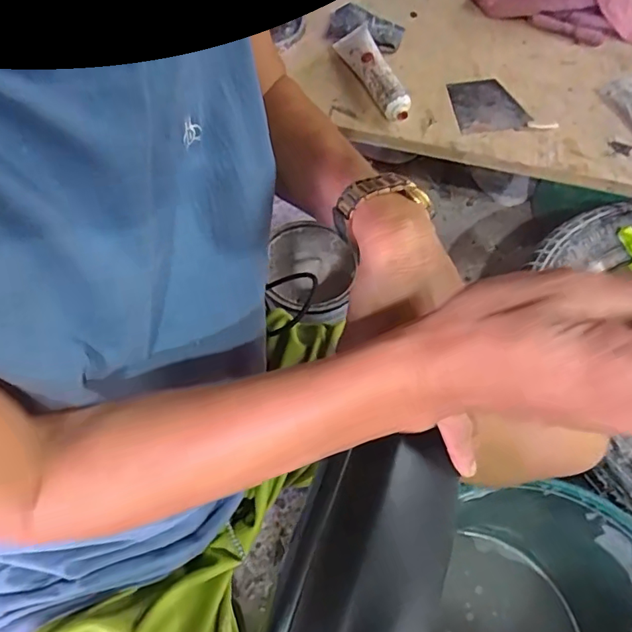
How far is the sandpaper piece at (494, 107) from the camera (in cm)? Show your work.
Endpoints: (457, 122), (530, 116)
True size ~ 9.9 cm
Size in the image = sqrt((530 - 457)**2 + (122 - 116)**2) = 73 px
Focal length ~ 510 px
Depth = focal length * true size / size in the image = 510 * 9.9 / 73 = 69.2 cm
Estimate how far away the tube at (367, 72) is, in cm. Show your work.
Endpoints: (346, 34), (405, 119)
True size ~ 13.5 cm
Size in the image = sqrt((405 - 346)**2 + (119 - 34)**2) = 103 px
Depth = focal length * true size / size in the image = 510 * 13.5 / 103 = 66.8 cm
